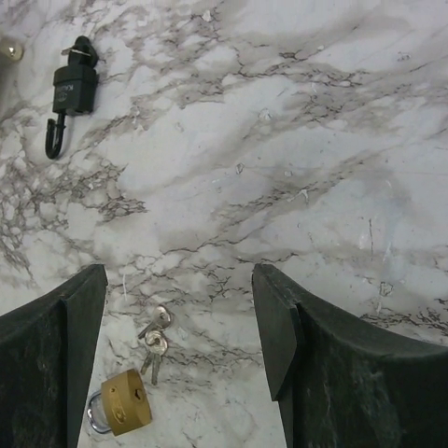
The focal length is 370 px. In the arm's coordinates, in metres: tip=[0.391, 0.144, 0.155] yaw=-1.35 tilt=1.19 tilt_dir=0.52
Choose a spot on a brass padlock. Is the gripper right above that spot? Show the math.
Brass padlock: pixel (124, 400)
Spot straight below the gripper: (299, 283)
Gap right in the picture ≈ -0.158 m
Gap up in the picture ≈ -0.095 m
Picture right, in the arm's axes = (cos(yaw), sin(yaw)) = (cos(-1.35), sin(-1.35)) = (0.219, -0.976)
Picture up, in the arm's axes = (-sin(yaw), cos(yaw)) = (0.976, 0.219)
Move = gap right · picture right + gap up · picture up = -0.158 · (0.219, -0.976) + (-0.095) · (0.976, 0.219) = (-0.127, 0.133) m
New position = tip + move = (0.391, 0.144) + (-0.127, 0.133) = (0.264, 0.277) m
Distance to move = √((-0.127)² + 0.133²) = 0.184 m
Lined up (within 0.02 m)? 0.184 ≥ 0.02, so no
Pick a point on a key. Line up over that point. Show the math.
Key: pixel (161, 316)
Spot straight below the gripper: (299, 283)
Gap right in the picture ≈ -0.126 m
Gap up in the picture ≈ -0.024 m
Picture right, in the arm's axes = (cos(yaw), sin(yaw)) = (cos(-1.35), sin(-1.35)) = (0.219, -0.976)
Picture up, in the arm's axes = (-sin(yaw), cos(yaw)) = (0.976, 0.219)
Move = gap right · picture right + gap up · picture up = -0.126 · (0.219, -0.976) + (-0.024) · (0.976, 0.219) = (-0.051, 0.118) m
New position = tip + move = (0.391, 0.144) + (-0.051, 0.118) = (0.340, 0.262) m
Distance to move = √((-0.051)² + 0.118²) = 0.129 m
Lined up before moving (within 0.02 m)? 0.129 ≥ 0.02, so no
